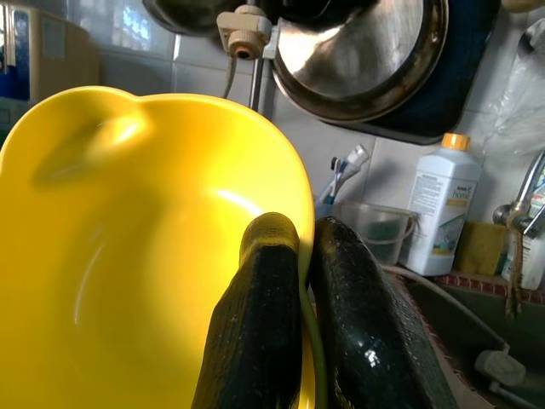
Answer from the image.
Between the hanging pan at [363, 56] and the point at [137, 57], the object deeper in the scene is the point at [137, 57].
Measured from the camera, the point at [359, 98] is 53.4 cm away.
Of the point at [377, 197] and the point at [15, 334], the shallower in depth is the point at [15, 334].
The distance from the hanging pan at [363, 56] to the point at [525, 147] is 33.5 cm.
